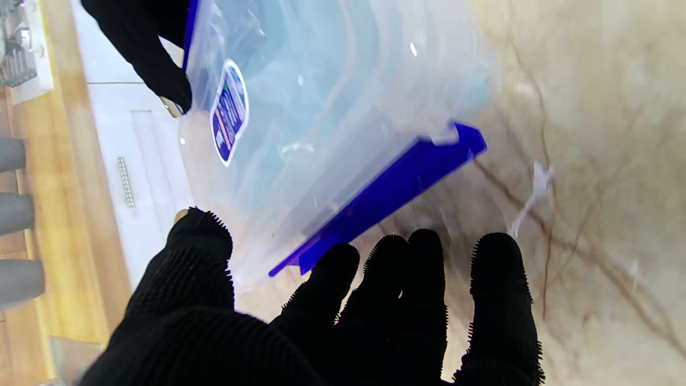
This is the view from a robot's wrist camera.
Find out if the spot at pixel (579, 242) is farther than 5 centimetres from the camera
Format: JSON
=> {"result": true}
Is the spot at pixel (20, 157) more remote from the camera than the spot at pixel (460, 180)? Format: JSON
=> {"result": true}
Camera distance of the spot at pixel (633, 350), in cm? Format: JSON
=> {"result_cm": 9.8}
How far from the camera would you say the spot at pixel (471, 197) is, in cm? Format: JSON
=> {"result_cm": 13.4}
